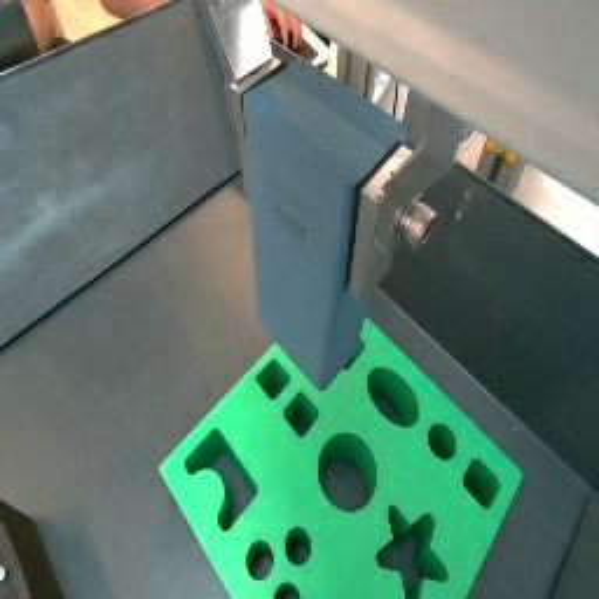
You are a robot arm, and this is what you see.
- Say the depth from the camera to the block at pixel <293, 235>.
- About 139 mm.
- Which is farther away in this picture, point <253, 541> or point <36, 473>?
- Point <36, 473>.
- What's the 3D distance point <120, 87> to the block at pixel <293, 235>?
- About 479 mm.
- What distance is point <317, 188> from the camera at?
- About 116 mm.
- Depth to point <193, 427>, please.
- About 389 mm.
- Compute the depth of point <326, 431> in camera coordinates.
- About 337 mm.
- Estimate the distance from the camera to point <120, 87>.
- About 502 mm.
